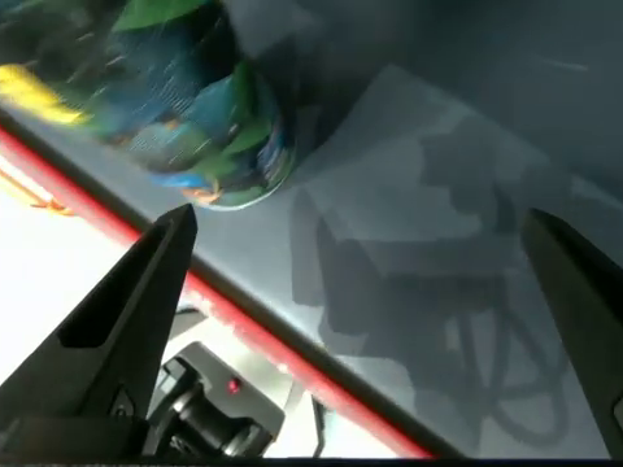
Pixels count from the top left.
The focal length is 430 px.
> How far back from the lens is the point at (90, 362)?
~79 mm
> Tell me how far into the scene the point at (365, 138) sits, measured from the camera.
~227 mm
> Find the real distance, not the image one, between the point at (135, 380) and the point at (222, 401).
~1038 mm
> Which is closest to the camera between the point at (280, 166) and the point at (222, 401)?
the point at (280, 166)
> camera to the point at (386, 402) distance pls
~206 mm
